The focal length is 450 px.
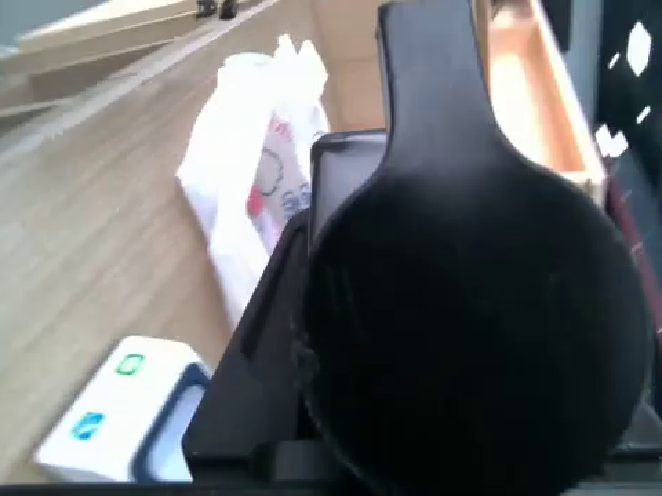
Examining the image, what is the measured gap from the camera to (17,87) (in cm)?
81.5

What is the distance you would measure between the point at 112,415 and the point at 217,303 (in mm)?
174

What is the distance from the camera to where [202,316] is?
426mm

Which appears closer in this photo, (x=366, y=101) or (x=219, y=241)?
(x=219, y=241)

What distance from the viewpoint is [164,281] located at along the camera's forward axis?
376mm

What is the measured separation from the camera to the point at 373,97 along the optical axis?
762 mm

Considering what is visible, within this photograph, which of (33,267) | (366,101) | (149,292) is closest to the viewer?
(33,267)

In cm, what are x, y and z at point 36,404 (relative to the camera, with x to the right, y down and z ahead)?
(-17.6, 9.4, 27.6)

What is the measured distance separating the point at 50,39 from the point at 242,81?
2.337 feet

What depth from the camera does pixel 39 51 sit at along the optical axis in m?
0.815

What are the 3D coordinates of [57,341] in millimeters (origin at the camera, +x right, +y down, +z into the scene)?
(-169, 58, 286)

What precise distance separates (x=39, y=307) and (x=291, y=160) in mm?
262

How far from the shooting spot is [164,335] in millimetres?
380

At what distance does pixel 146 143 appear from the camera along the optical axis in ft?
1.154

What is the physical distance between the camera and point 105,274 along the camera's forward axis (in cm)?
32.0

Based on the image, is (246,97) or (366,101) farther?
(366,101)

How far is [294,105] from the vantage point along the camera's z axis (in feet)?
1.371

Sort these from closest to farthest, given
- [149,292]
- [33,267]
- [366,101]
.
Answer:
[33,267], [149,292], [366,101]

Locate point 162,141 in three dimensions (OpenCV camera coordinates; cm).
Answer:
(-13.5, -8.6, 36.8)

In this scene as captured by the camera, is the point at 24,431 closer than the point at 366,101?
Yes

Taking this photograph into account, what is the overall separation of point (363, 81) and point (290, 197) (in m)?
0.345

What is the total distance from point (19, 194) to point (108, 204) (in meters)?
0.063

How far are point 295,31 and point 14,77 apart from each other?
561 mm
